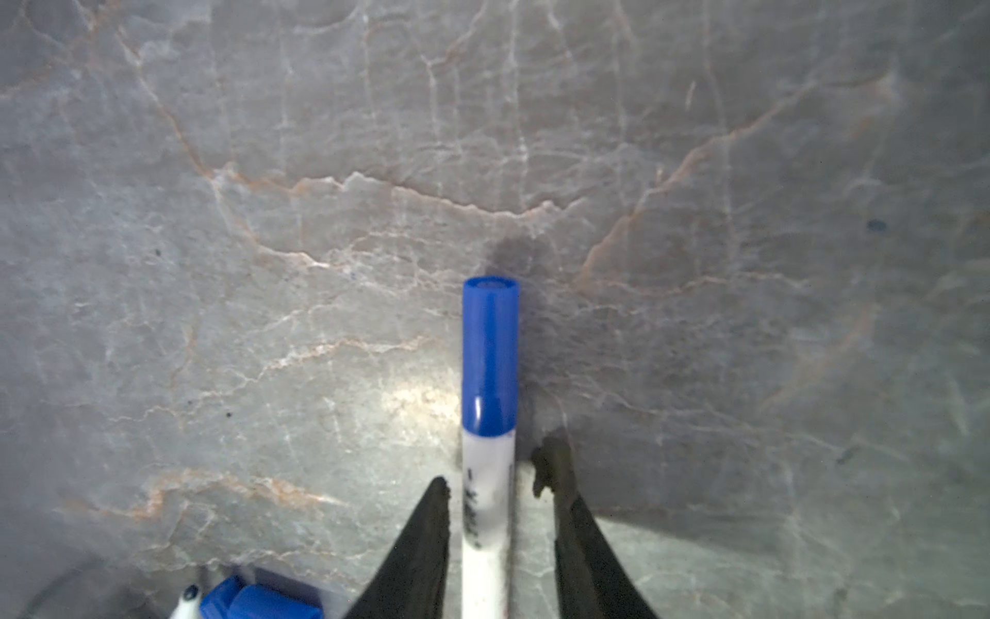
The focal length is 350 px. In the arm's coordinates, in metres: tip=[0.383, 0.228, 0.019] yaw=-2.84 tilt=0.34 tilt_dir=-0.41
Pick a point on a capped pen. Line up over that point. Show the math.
Capped pen: pixel (485, 525)
Spot straight below the gripper: (497, 496)
Error right in the image: about -0.002 m
Error up in the image: about -0.002 m
Image right, in the arm's axes = (cos(yaw), sin(yaw)) = (cos(-2.84), sin(-2.84)) = (-0.955, -0.297)
Image up, in the arm's axes = (-sin(yaw), cos(yaw)) = (0.297, -0.955)
Move = error right * image right + error up * image up = -0.002 * (-0.955, -0.297) + (-0.002) * (0.297, -0.955) = (0.001, 0.003) m
Target = tip + move = (0.383, 0.228) + (0.001, 0.003) = (0.384, 0.231) m
Length of the move = sqrt(0.001^2 + 0.003^2) = 0.003 m
Lined up before moving (within 0.02 m)? 0.003 < 0.02, so yes
